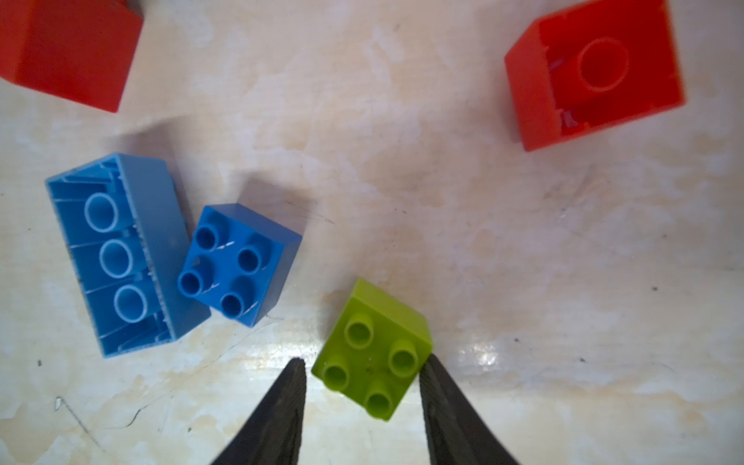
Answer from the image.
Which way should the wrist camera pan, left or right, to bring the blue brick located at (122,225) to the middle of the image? Left
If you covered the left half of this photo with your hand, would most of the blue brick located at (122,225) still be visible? No
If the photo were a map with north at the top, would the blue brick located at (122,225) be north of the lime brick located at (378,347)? Yes
